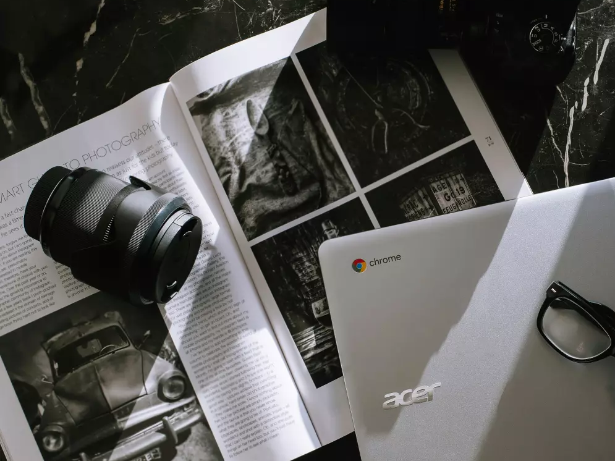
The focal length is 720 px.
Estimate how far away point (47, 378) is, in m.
0.54
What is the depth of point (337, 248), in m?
0.51
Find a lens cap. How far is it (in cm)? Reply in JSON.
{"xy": [173, 256], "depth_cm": 50.7}
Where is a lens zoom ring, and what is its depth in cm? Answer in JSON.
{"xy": [81, 214], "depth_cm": 48.8}
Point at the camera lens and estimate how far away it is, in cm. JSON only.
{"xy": [114, 232], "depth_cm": 48.7}
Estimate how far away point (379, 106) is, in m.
0.55
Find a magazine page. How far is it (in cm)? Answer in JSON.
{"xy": [334, 167], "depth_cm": 54.6}
